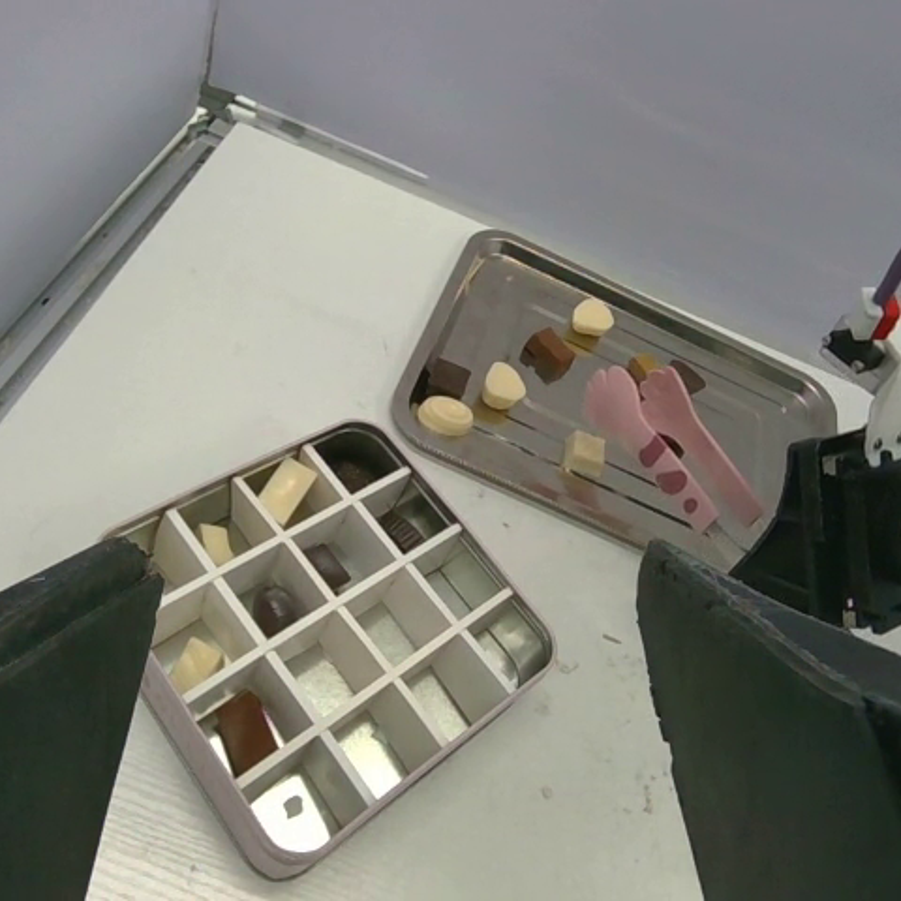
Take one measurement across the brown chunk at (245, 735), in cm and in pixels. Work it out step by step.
Actual size ≈ 3.2 cm
Opposite edges: (232, 698), (256, 764)
Size in the image = √((256 − 232)² + (764 − 698)²) = 70 px
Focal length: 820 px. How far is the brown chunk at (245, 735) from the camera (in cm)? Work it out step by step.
Depth = focal length × actual size / size in the image = 820 × 3.2 / 70 = 37.5 cm
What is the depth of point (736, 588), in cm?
11.4
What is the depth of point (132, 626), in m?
0.137
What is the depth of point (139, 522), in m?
0.417
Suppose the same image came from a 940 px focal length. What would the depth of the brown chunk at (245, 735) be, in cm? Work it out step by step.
Depth = focal length × actual size / size in the image = 940 × 3.2 / 70 = 43.0 cm
